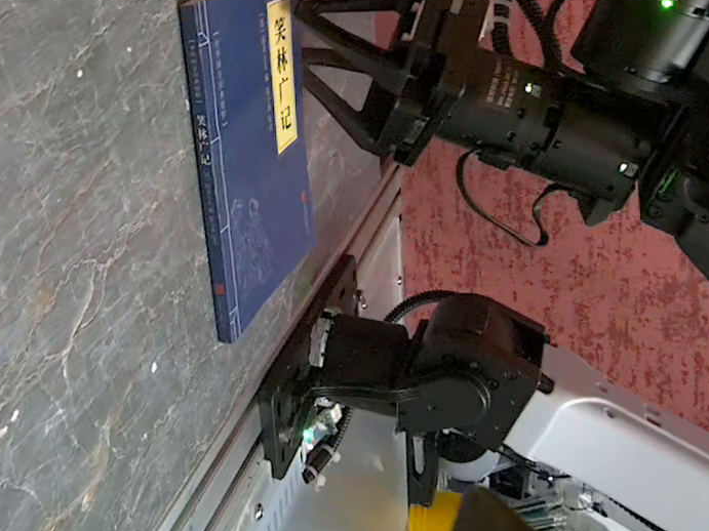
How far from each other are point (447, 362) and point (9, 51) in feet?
1.154

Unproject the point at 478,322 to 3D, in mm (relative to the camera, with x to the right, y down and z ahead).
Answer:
(73, 31, 519)

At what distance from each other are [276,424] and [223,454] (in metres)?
0.061

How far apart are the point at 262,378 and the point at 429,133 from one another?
0.186 metres

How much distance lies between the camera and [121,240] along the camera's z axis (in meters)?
0.301

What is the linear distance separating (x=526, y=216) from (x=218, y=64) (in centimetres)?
52.6

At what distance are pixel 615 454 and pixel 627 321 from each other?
371mm

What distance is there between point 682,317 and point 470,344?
1.359ft

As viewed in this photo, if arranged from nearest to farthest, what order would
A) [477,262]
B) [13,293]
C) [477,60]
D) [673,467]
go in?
[13,293], [477,60], [673,467], [477,262]

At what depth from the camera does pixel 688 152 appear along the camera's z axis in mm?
423

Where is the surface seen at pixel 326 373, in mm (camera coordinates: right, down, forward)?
(-26, 70, 533)

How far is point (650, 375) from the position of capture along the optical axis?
871 mm

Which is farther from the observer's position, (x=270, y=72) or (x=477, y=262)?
(x=477, y=262)

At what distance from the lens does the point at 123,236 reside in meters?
0.303

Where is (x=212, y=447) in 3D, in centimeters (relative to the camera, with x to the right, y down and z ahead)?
(-8.5, 9.8, 42.2)

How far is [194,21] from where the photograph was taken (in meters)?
0.329

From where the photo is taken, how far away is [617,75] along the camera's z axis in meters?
0.417

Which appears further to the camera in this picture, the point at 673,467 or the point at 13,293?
the point at 673,467

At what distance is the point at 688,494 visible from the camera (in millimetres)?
503

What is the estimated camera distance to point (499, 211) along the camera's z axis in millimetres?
828

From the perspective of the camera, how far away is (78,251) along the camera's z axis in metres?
0.272

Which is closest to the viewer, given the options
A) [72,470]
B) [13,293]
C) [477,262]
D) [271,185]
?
[13,293]

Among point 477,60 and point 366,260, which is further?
point 366,260
